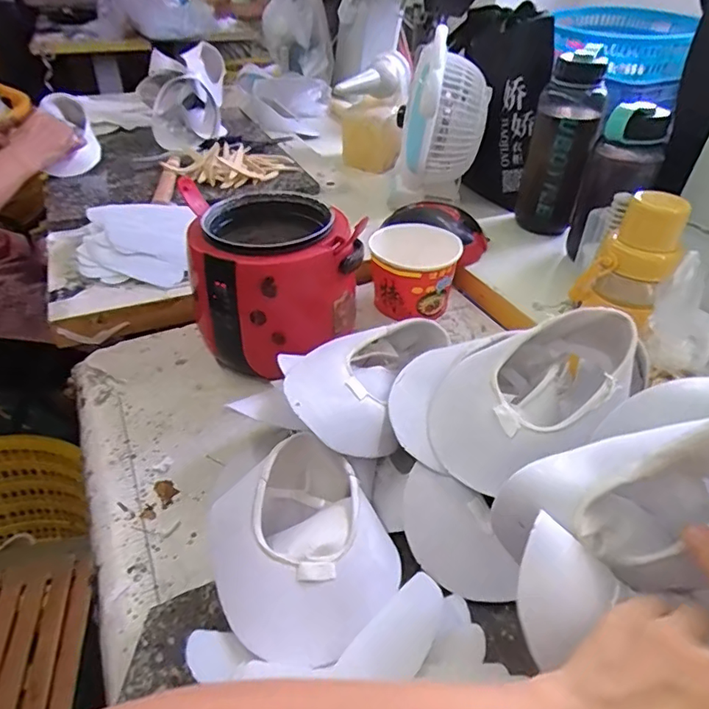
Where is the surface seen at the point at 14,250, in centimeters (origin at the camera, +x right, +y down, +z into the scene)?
(-67.8, -20.7, 107.6)

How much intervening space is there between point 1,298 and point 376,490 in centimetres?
88.1

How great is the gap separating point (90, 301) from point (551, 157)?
0.691m

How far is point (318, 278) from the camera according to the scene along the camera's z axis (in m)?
0.554

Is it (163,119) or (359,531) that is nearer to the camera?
(359,531)

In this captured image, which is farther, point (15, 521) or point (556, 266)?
point (15, 521)

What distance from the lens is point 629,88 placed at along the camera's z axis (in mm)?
2129

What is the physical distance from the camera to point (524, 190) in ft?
2.899

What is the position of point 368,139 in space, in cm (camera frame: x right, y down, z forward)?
(3.0, -44.8, 112.5)

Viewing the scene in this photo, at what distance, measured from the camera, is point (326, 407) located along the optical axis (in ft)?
1.449

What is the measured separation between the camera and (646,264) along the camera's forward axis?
0.565m

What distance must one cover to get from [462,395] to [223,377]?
30.9 cm

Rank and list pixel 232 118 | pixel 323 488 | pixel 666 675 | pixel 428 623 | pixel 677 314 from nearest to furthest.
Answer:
1. pixel 666 675
2. pixel 428 623
3. pixel 323 488
4. pixel 677 314
5. pixel 232 118

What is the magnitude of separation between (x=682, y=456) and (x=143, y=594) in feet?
1.266

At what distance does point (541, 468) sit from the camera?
0.330 metres

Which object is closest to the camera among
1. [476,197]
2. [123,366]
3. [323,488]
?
[323,488]

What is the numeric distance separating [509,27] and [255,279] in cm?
76.8

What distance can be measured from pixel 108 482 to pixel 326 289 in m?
0.283

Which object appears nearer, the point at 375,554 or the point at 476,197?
the point at 375,554

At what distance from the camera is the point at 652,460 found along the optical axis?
0.293m

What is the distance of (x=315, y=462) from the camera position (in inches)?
18.38

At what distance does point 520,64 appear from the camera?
94.5cm

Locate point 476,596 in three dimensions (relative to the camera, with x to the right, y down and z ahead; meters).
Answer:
(0.088, 0.176, 0.392)
